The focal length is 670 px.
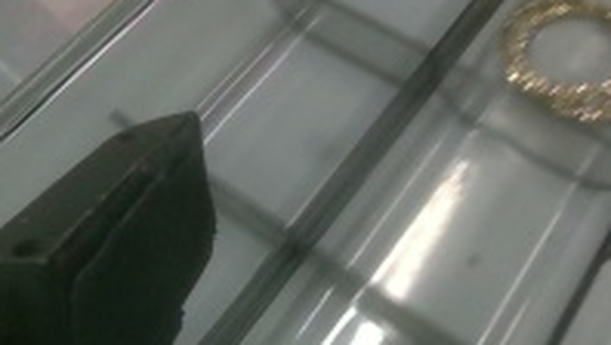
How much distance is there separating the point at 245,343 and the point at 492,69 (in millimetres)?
101

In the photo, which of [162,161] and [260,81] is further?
[260,81]

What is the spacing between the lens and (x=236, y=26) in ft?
0.70

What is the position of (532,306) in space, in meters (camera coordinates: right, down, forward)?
(0.056, 0.033, 0.161)

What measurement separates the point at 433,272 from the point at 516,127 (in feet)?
0.16

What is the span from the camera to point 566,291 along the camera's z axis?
16.1 centimetres

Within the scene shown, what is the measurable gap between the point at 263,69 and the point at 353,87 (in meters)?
0.03

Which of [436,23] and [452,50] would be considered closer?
[452,50]

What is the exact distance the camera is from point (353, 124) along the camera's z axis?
19.2 centimetres

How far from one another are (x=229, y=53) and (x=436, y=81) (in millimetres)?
67

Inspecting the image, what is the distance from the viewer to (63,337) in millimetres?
70

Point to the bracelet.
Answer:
(590, 100)

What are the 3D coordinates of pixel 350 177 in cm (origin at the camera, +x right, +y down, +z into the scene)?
(1.2, 0.1, 17.7)

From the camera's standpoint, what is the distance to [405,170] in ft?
0.60

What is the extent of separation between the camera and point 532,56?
191 mm

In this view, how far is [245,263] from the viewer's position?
0.18 m

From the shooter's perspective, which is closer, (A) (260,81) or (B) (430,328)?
(B) (430,328)

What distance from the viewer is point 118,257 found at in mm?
76
